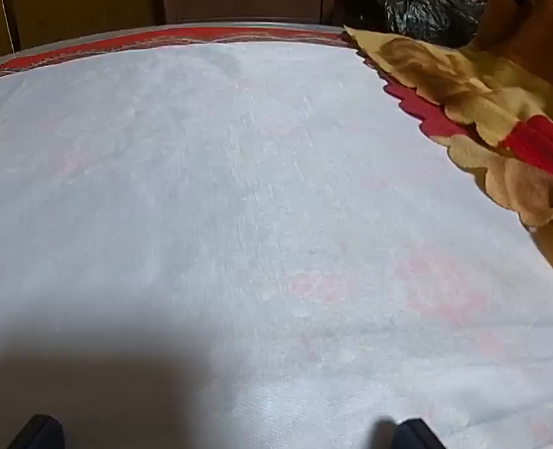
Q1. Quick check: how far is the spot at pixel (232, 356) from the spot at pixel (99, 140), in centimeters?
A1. 17 cm

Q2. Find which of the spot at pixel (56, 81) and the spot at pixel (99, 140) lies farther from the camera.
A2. The spot at pixel (56, 81)

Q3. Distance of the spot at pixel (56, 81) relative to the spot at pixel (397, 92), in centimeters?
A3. 30 cm

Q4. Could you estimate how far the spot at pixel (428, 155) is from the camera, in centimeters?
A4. 24 cm

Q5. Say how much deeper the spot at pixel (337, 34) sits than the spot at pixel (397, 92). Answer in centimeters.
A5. 15 cm

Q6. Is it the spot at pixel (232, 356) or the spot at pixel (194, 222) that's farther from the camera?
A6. The spot at pixel (194, 222)

